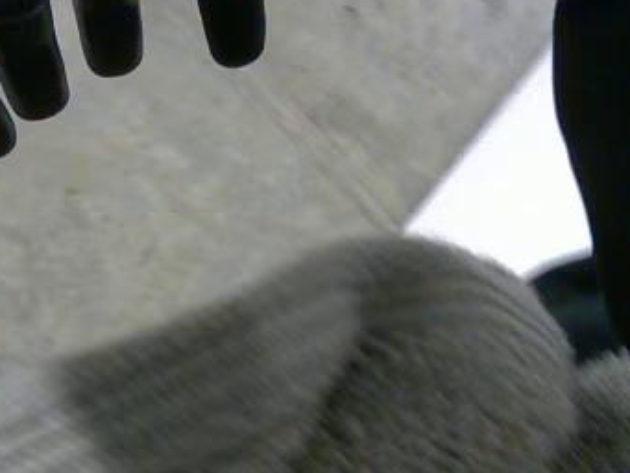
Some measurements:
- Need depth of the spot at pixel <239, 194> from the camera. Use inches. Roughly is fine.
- 22 inches.
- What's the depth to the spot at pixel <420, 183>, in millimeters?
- 621 millimeters.
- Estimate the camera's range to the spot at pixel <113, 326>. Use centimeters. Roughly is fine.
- 50 centimeters.
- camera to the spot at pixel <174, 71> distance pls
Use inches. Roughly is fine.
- 21 inches.
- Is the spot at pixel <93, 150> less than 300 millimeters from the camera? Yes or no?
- No.
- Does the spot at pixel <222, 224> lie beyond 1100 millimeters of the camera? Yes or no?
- No.
